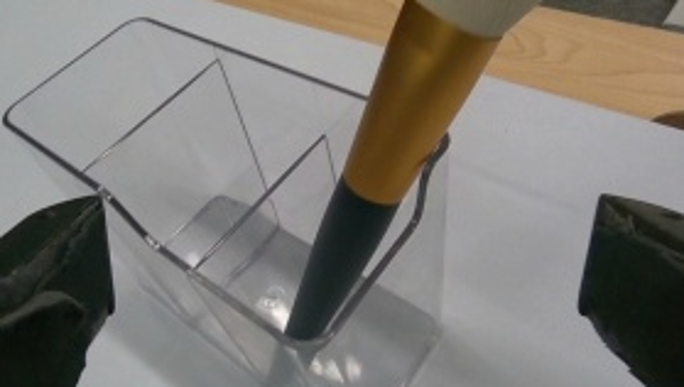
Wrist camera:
Q1. How much greater is the camera distance to point column 307, row 287 than to the makeup brush seen at column 388, row 135? (Unit: m)
Answer "not visible" if you can't see it.
A1. 0.040 m

Q2. Given 0.07 m, is the organiser seen at column 182, row 162 nearer the camera than that? Answer "not visible" if you can't see it.
A2. No

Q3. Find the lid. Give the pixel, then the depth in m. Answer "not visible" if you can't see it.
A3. not visible

